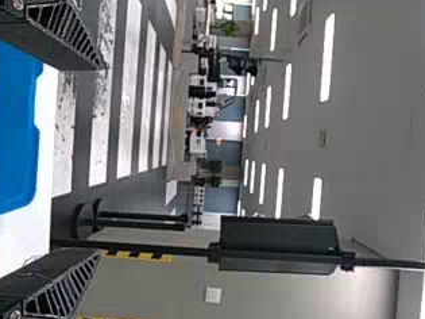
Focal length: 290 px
less depth (the spot at pixel (332,148) vs the bin wall located at (24,148)): The bin wall located at (24,148).
the spot at pixel (253,47) or the spot at pixel (366,162) farther away: The spot at pixel (253,47).
the spot at pixel (383,107) distance from viewpoint: 2.75 m.
depth at the spot at pixel (356,245): 2.92 m.
camera-to-spot at pixel (346,242) distance: 3.03 m.
the spot at pixel (113,61) z-depth: 2.91 m.
